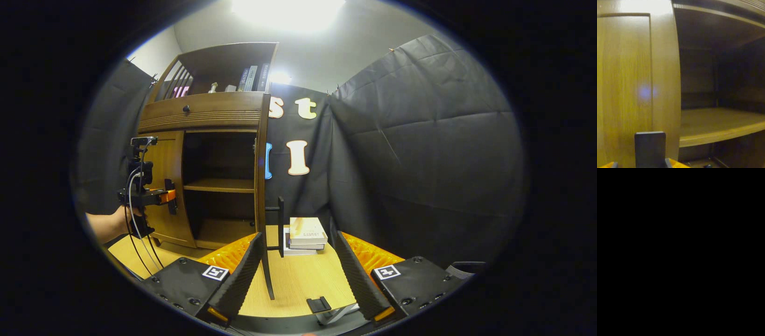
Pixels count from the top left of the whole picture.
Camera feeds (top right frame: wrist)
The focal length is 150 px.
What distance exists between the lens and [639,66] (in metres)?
0.088

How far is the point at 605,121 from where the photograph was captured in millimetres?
80

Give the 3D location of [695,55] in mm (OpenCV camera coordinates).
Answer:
(35, -72, 318)

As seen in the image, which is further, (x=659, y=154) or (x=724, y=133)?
(x=724, y=133)

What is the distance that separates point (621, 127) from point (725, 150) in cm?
29.5

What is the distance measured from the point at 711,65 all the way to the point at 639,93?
0.273 metres

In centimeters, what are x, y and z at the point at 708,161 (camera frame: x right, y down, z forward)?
(8.4, 21.4, 31.4)

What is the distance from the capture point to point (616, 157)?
82 millimetres

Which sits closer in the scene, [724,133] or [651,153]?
[651,153]

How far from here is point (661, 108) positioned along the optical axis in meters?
0.092

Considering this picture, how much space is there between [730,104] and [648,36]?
0.829ft

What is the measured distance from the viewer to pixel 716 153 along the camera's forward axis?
1.048ft

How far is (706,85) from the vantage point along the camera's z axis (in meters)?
0.331

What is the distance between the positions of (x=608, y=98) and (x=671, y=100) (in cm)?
4.1

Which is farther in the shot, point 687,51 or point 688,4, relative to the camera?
point 687,51

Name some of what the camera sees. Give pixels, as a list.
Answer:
- inner shelf [725,123]

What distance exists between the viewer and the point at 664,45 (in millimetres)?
94

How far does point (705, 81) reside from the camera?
0.331 metres
